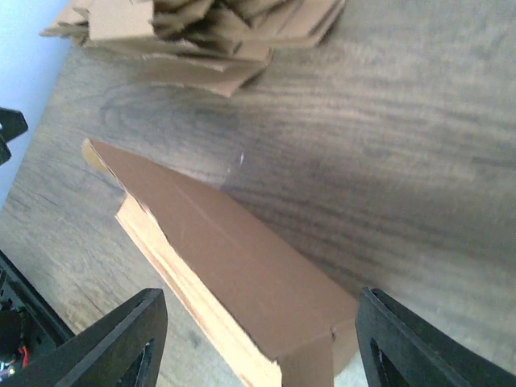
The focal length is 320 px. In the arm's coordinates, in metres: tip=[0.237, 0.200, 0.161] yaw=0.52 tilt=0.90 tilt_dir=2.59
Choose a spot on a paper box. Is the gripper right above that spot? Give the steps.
Paper box: at (275, 316)
Going straight down, the gripper lands at: (373, 302)
Offset right in the picture ≈ -0.013 m
Offset up in the picture ≈ -0.004 m
Picture right, in the arm's axes = (cos(yaw), sin(yaw)) = (cos(0.52), sin(0.52)) = (0.868, 0.497)
Picture up, in the arm's axes = (-sin(yaw), cos(yaw)) = (-0.497, 0.868)
Move = offset right · picture right + offset up · picture up = -0.013 · (0.868, 0.497) + (-0.004) · (-0.497, 0.868) = (-0.009, -0.010) m
Target = tip + move = (0.237, 0.200) + (-0.009, -0.010) = (0.228, 0.190) m
Length of the move = √((-0.009)² + (-0.010)²) = 0.013 m
Lined up (within 0.02 m)? 0.013 < 0.02, so yes
